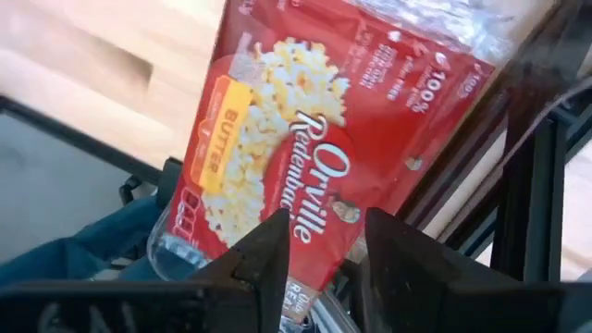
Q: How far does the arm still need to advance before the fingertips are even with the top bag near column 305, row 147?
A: Roughly 0.043 meters.
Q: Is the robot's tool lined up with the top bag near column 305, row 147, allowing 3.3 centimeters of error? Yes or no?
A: Yes.
